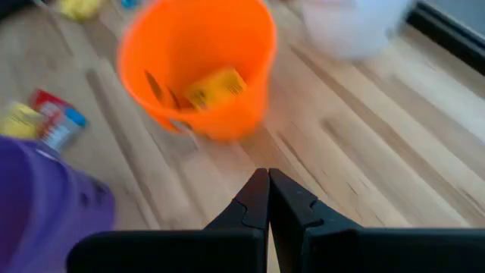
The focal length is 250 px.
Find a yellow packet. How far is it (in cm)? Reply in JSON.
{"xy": [214, 86], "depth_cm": 32.0}
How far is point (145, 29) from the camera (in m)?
0.250
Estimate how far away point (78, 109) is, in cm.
36.1
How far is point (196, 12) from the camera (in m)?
0.267
